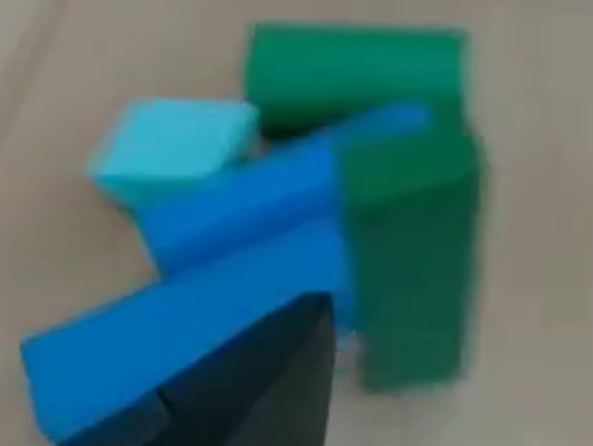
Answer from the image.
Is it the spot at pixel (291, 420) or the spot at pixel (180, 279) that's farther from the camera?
The spot at pixel (180, 279).

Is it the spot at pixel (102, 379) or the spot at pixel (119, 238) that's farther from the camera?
The spot at pixel (119, 238).

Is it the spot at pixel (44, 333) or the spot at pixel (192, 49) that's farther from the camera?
The spot at pixel (192, 49).

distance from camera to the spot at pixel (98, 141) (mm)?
About 238 mm.

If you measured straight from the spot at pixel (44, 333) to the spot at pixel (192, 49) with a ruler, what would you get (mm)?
About 111 mm.

